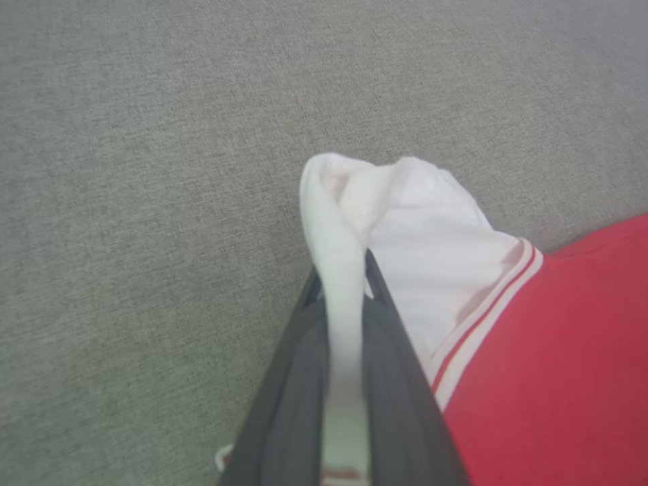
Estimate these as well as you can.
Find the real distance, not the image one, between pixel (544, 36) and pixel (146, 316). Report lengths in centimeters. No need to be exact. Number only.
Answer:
35
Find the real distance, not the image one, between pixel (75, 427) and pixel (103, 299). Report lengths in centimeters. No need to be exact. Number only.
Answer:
5
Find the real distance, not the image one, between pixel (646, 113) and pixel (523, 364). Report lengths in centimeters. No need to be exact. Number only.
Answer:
28
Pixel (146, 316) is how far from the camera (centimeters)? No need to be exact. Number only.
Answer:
14
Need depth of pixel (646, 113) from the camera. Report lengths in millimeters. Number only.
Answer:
257
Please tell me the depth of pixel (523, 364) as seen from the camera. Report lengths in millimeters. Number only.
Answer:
159
